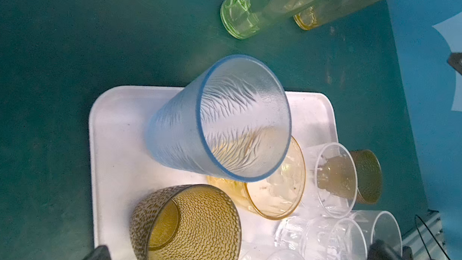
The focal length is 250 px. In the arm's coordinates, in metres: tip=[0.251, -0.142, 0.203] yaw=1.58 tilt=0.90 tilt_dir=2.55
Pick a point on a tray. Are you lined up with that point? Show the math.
Tray: at (127, 174)
Where the gripper would land, going straight down: (151, 219)
Gap right in the image ≈ 0.001 m
Gap up in the image ≈ 0.029 m
Image right, in the arm's axes = (cos(yaw), sin(yaw)) = (cos(1.58), sin(1.58)) = (-0.009, 1.000)
Image up, in the arm's axes = (-sin(yaw), cos(yaw)) = (-1.000, -0.009)
Move = gap right × image right + gap up × image up = 0.001 × (-0.009, 1.000) + 0.029 × (-1.000, -0.009) = (-0.029, 0.001) m
Target = tip + move = (0.251, -0.142) + (-0.029, 0.001) = (0.222, -0.141) m
Distance to move = √((-0.029)² + 0.001²) = 0.029 m
Lined up (within 0.02 m)? 0.029 ≥ 0.02, so no
